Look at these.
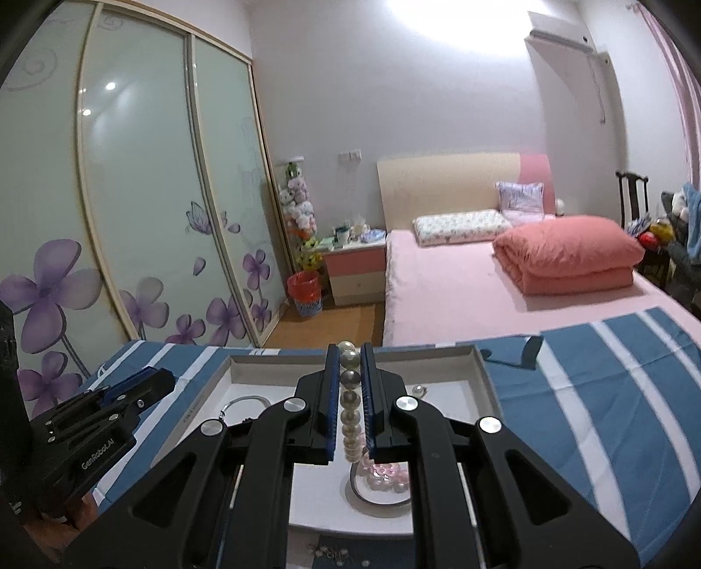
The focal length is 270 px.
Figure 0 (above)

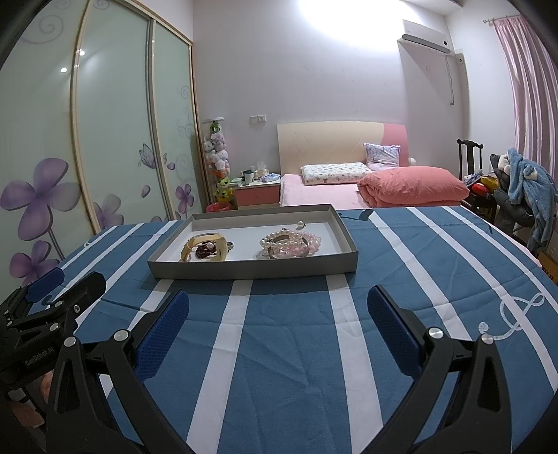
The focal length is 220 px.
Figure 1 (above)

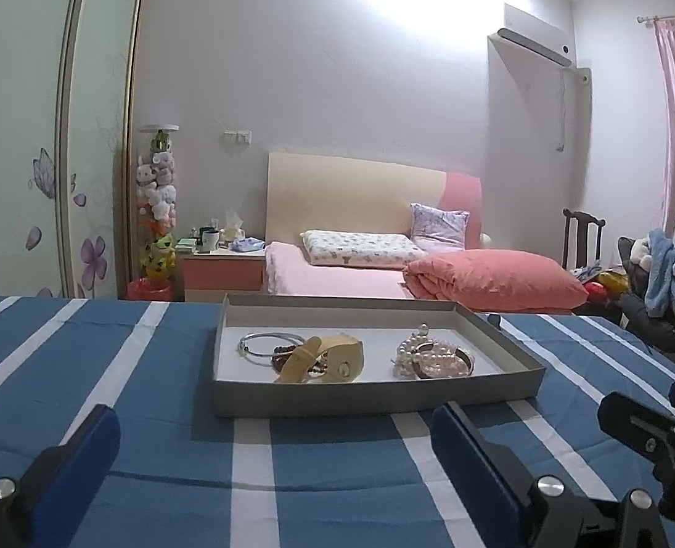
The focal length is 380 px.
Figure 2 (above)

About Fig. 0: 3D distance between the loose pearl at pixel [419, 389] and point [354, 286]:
174 cm
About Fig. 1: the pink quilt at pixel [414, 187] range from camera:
106 cm
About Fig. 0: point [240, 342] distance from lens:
157 cm
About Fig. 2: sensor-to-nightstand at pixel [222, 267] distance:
199 cm
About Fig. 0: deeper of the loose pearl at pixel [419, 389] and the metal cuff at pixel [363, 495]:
The loose pearl
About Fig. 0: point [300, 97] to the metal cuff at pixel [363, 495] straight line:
239 cm
